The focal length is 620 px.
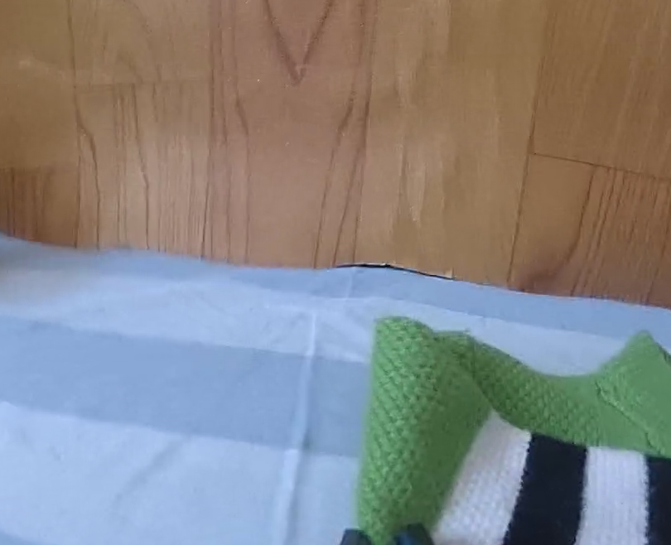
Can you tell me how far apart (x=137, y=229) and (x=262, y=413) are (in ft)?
0.618

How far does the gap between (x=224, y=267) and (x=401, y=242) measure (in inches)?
3.90

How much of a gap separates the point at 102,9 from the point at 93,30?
1.4 cm

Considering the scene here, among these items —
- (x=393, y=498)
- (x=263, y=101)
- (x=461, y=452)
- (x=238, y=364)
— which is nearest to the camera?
(x=393, y=498)

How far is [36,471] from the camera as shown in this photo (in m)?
0.187

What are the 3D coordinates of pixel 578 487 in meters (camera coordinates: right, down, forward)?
(0.072, 0.062, 0.164)

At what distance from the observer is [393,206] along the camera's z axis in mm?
341

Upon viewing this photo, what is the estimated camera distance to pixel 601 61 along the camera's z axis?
0.960 feet

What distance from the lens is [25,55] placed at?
334 millimetres

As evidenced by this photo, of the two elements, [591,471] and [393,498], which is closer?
[393,498]

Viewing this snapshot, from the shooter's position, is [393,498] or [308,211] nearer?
[393,498]

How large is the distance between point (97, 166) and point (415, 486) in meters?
0.295

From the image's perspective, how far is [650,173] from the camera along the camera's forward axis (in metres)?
0.310

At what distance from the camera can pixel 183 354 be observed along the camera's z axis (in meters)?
0.257

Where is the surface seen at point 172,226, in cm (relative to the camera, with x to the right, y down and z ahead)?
(-9.7, -3.0, 36.0)

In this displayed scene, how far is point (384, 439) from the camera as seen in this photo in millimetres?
159

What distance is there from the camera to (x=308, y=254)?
1.155ft

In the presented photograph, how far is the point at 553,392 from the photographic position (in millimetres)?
209

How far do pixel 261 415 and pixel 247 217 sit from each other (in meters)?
0.158

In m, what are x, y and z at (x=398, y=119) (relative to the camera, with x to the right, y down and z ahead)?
(0.032, -0.083, 0.324)

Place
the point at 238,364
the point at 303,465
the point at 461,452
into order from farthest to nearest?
the point at 238,364 → the point at 303,465 → the point at 461,452

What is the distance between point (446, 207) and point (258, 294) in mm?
112
